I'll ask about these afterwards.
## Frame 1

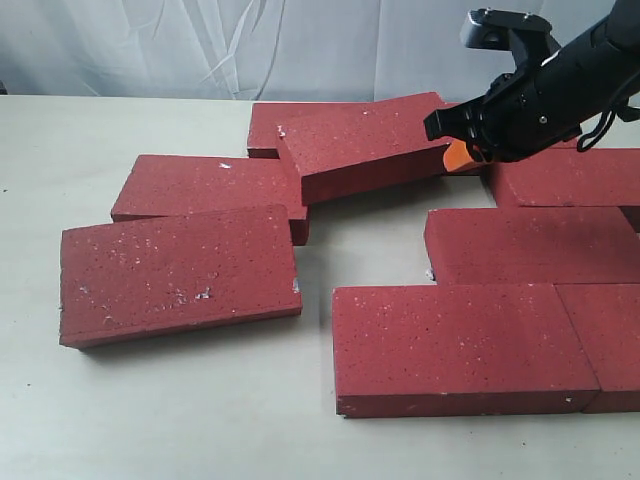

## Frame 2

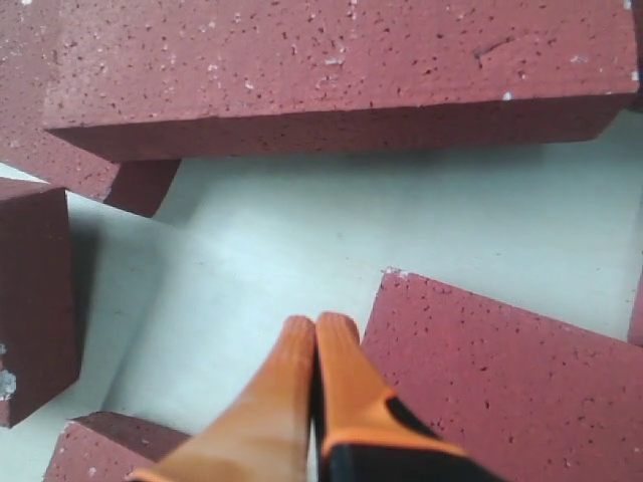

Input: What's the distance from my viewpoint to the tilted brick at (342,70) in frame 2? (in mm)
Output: 191 mm
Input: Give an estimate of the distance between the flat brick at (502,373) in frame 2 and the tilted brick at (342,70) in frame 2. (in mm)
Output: 138 mm
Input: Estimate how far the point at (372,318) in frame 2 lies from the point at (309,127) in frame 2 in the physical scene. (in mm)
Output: 88 mm
